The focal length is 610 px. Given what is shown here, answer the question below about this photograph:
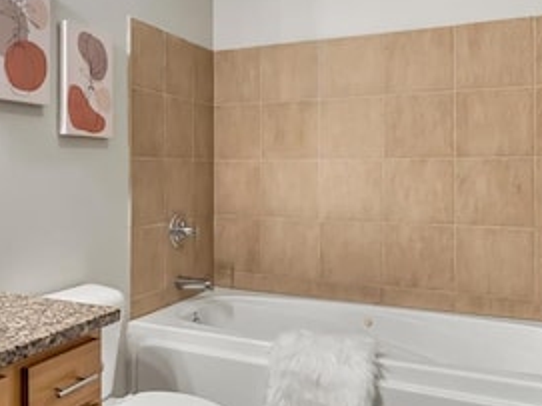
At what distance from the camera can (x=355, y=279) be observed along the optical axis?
3228 mm

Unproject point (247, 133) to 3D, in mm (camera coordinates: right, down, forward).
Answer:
(-152, -393, 3413)

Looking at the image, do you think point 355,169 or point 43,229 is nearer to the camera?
point 43,229

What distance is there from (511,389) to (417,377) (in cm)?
28

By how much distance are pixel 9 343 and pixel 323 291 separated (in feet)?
7.64

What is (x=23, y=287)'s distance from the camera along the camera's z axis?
6.54 ft

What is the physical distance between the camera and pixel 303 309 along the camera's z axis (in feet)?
10.4

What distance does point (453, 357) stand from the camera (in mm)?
2987

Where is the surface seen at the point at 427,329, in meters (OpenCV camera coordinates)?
(0.69, 0.58, 3.02)

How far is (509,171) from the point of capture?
2986 millimetres

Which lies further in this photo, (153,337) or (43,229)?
(153,337)

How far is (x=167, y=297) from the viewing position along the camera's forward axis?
295 centimetres

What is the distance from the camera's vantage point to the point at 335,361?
2.27 m

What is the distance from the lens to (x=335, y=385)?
2.24 meters

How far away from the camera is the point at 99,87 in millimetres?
2337

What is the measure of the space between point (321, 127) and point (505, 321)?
1240 mm

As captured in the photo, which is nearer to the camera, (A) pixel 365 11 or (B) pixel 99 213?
(B) pixel 99 213

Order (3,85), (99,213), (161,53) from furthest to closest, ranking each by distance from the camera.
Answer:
(161,53) → (99,213) → (3,85)

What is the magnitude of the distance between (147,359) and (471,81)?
195 cm

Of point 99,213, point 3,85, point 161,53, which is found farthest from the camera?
point 161,53

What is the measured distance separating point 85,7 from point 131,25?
1.08 ft

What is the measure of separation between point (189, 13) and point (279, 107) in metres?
0.70

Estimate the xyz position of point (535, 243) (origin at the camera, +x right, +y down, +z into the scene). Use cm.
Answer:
(113, 17, 296)
